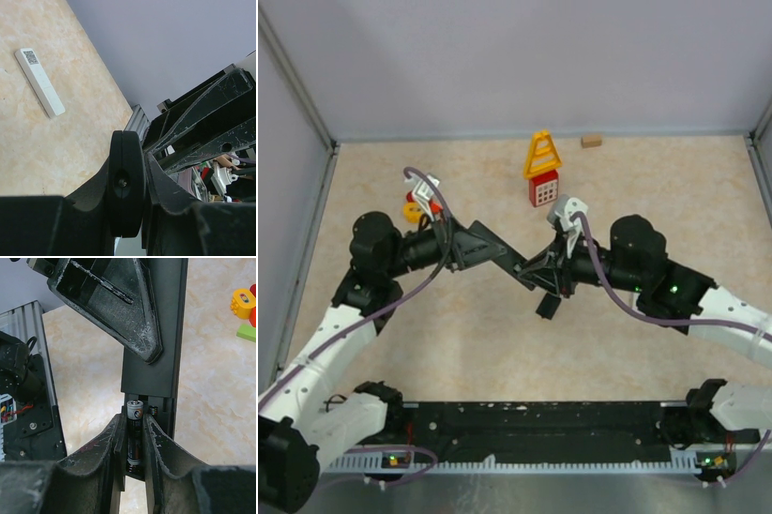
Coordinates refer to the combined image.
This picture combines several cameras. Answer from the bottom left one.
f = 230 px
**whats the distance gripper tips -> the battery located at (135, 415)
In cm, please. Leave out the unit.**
1.6

